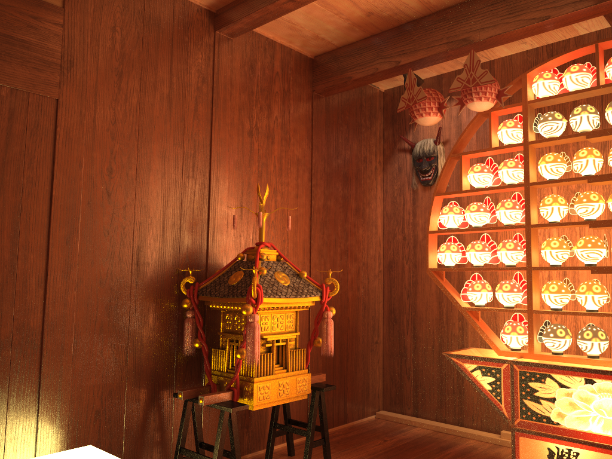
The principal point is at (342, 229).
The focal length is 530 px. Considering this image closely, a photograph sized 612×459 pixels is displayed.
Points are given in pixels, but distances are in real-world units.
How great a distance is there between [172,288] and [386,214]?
1915 millimetres

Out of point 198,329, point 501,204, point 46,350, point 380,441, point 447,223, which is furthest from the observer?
point 380,441

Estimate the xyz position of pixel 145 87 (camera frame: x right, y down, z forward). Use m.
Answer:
(-0.99, -0.71, 2.66)

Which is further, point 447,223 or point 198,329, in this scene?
point 447,223

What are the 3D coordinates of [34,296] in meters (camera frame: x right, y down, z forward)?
(-1.29, 0.28, 2.22)

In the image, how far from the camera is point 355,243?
3.87 metres

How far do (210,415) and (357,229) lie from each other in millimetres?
1665

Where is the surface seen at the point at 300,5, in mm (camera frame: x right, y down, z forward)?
(-218, -1149, 2705)

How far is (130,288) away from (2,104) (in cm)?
95

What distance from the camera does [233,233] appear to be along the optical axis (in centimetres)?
303

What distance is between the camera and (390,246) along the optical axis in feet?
13.4

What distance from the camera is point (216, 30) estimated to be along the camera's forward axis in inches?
118

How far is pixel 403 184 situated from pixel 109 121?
7.24 feet

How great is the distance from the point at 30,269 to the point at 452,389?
268 cm

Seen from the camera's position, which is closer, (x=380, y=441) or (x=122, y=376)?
(x=122, y=376)

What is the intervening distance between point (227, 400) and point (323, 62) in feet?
7.40

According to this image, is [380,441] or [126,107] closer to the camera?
[126,107]

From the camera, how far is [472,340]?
358 cm

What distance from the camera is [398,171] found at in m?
4.09

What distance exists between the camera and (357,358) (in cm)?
381

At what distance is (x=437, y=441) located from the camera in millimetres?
3344

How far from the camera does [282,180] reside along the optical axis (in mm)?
3341

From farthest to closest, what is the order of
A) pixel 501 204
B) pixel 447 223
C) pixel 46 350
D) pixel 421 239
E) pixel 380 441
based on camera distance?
pixel 421 239
pixel 380 441
pixel 447 223
pixel 501 204
pixel 46 350
